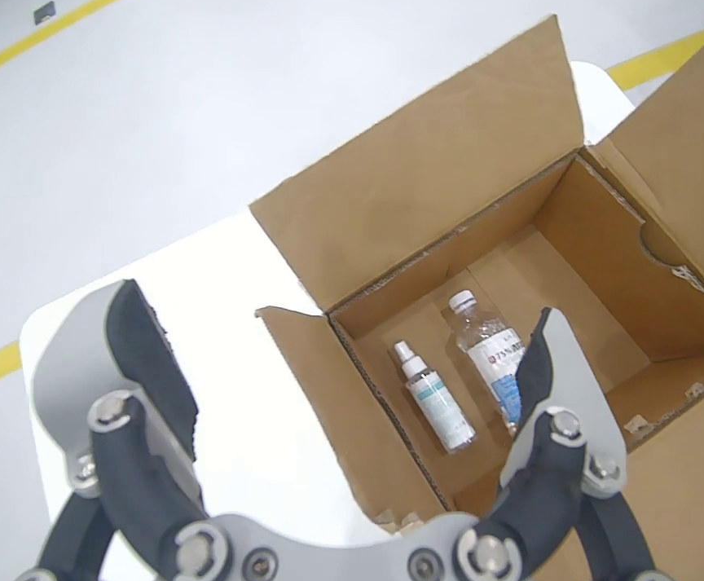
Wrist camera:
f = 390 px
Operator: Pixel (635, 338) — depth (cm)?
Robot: Somewhere near 45.9 cm.
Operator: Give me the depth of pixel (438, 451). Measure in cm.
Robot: I'd say 46.0 cm.
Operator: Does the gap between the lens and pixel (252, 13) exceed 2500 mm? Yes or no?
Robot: No
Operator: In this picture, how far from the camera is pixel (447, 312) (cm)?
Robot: It's roughly 50.5 cm from the lens.
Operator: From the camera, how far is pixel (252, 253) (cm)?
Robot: Around 57.2 cm.
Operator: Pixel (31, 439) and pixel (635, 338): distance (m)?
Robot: Around 1.643 m.
